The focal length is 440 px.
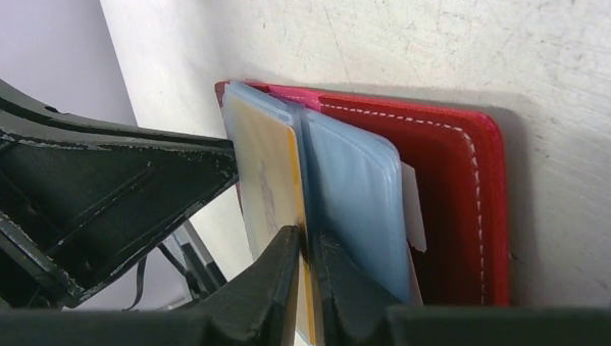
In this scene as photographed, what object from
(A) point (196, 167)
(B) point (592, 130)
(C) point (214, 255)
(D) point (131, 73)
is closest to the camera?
(B) point (592, 130)

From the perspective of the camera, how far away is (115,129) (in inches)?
7.10

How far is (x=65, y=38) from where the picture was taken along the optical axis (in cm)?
51.7

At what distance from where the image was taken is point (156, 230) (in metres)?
0.182

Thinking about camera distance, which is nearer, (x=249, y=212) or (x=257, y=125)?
(x=257, y=125)

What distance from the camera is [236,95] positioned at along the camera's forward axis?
0.561ft

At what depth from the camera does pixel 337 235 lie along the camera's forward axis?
13.1 centimetres

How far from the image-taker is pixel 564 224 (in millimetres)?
74

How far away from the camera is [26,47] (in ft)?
1.655

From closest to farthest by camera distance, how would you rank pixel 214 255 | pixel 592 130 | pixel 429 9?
pixel 592 130 < pixel 429 9 < pixel 214 255

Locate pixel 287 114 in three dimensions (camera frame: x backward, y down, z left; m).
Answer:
(-0.135, -0.018, 0.005)

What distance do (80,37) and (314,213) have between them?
497mm

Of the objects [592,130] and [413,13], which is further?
[413,13]

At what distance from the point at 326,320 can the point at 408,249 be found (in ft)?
0.101

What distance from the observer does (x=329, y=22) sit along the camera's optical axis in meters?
0.116

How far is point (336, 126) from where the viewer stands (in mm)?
118

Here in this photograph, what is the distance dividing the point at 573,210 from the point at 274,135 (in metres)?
0.094

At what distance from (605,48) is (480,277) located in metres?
0.051

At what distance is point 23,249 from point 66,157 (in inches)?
1.41

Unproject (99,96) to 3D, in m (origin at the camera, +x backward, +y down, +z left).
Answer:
(-0.562, -0.096, 0.259)

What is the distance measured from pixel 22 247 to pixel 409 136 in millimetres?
142

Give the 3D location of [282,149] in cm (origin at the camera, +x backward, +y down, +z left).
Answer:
(-14.5, -0.8, 0.8)

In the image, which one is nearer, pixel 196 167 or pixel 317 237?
pixel 317 237
